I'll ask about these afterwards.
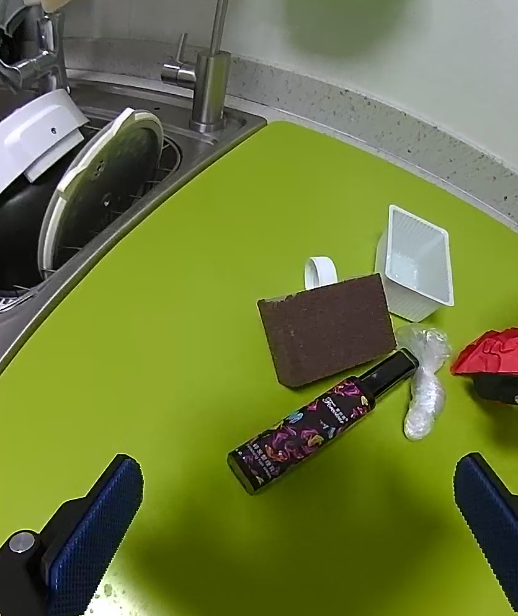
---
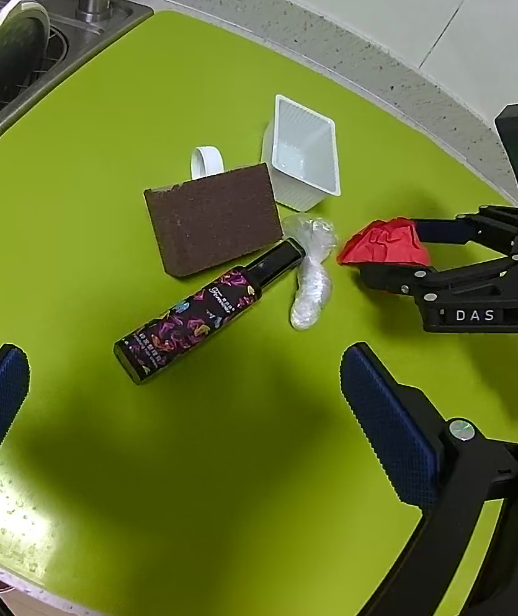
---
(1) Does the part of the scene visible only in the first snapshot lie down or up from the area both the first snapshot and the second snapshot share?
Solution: up
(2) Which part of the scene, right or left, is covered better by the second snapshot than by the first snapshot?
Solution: right
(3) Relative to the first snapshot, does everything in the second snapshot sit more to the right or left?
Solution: left
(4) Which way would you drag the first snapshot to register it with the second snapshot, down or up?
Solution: up
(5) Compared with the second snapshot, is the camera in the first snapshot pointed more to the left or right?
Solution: left
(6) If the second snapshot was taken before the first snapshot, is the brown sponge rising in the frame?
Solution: no
